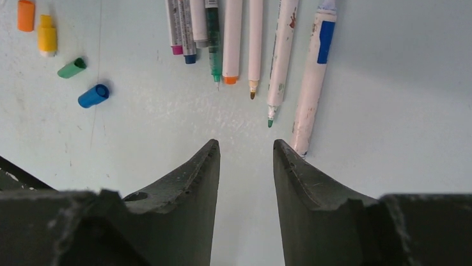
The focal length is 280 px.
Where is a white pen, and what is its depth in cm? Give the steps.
Pixel: (326, 13)
Endpoints: (306, 60), (326, 64)
Span in the image = sqrt((326 - 306)**2 + (64 - 60)**2) = 20 px
True span ~ 1.4 cm
Distance = focal length * true span / span in the image = 280 * 1.4 / 20 = 19.6 cm
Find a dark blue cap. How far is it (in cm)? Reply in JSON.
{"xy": [96, 94], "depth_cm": 26.9}
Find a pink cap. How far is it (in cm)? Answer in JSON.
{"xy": [177, 48], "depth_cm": 22.9}
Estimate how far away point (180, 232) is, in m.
0.068
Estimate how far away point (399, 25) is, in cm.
17.7
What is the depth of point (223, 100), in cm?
23.8
